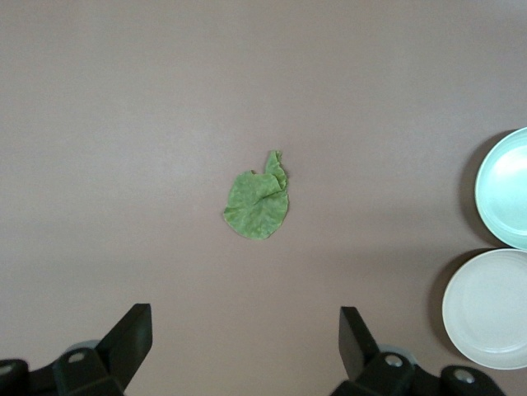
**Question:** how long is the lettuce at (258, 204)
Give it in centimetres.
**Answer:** 15.1 centimetres

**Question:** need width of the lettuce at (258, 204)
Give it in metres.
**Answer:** 0.099 metres

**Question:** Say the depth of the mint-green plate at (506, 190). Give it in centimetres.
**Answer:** 51.0 centimetres

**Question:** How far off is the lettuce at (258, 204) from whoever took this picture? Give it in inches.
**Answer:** 21.2 inches

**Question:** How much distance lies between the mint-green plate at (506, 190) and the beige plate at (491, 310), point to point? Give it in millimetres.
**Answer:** 200 millimetres

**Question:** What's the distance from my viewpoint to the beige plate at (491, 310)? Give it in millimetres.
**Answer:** 523 millimetres

